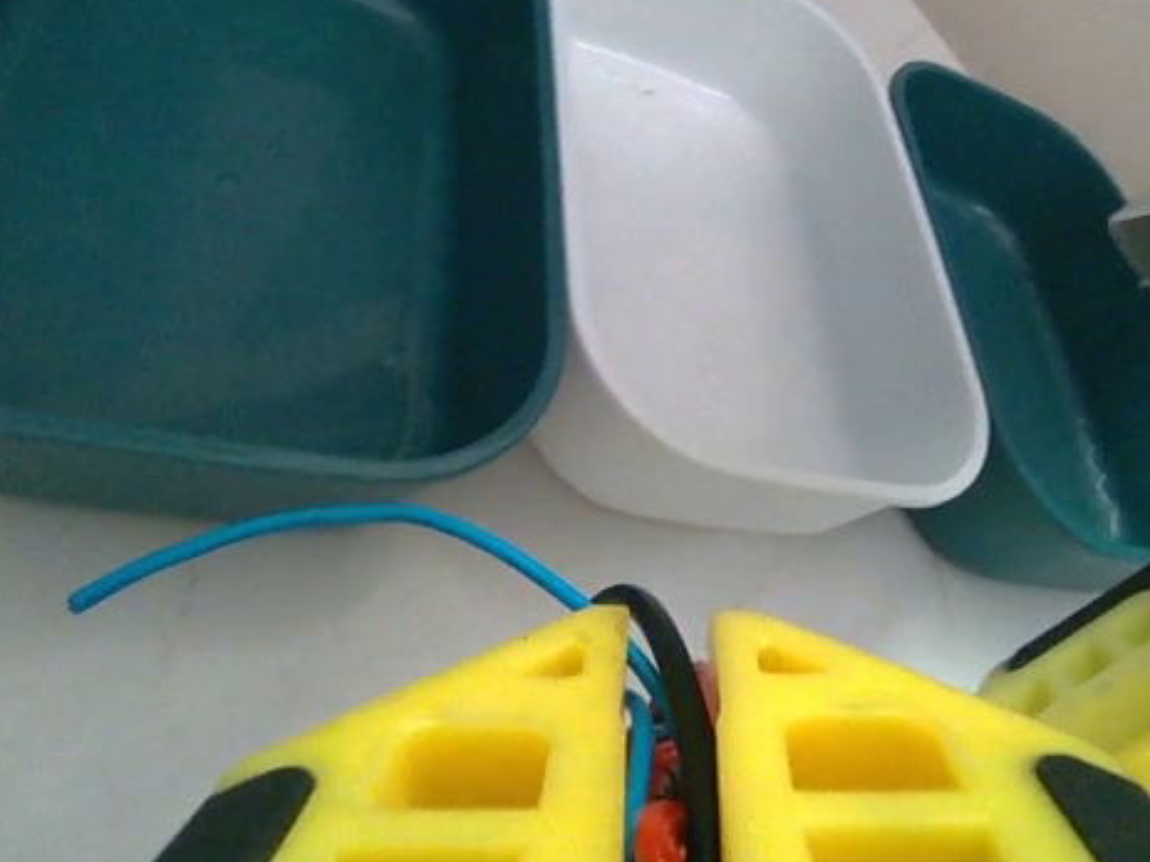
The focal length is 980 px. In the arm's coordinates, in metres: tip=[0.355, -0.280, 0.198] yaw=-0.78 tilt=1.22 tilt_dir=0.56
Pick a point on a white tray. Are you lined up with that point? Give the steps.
White tray: at (769, 375)
Where the gripper would land, going straight down: (674, 660)
Gap right in the image ≈ 0.148 m
Gap up in the image ≈ 0.192 m
Image right, in the arm's axes = (cos(yaw), sin(yaw)) = (cos(-0.78), sin(-0.78)) = (0.711, -0.703)
Image up, in the arm's axes = (-sin(yaw), cos(yaw)) = (0.703, 0.711)
Move = gap right · image right + gap up · image up = 0.148 · (0.711, -0.703) + 0.192 · (0.703, 0.711) = (0.240, 0.032) m
New position = tip + move = (0.355, -0.280) + (0.240, 0.032) = (0.595, -0.248) m
Length of the move = √(0.240² + 0.032²) = 0.242 m
Lined up (within 0.02 m)? 0.242 ≥ 0.02, so no
